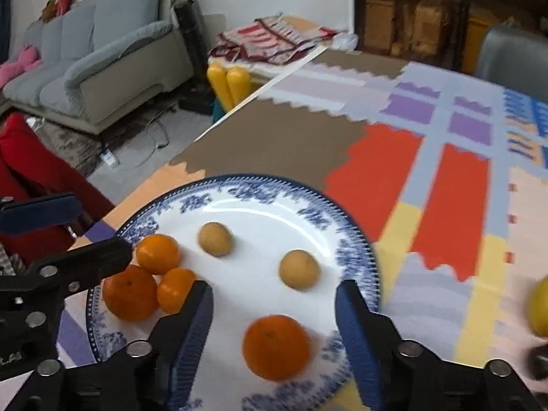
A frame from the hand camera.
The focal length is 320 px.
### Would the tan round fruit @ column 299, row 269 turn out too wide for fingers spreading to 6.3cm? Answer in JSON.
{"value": false}

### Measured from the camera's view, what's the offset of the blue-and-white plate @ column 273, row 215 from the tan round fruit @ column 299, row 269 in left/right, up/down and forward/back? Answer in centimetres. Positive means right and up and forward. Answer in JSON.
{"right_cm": -1.7, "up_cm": 3.3, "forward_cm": 5.8}

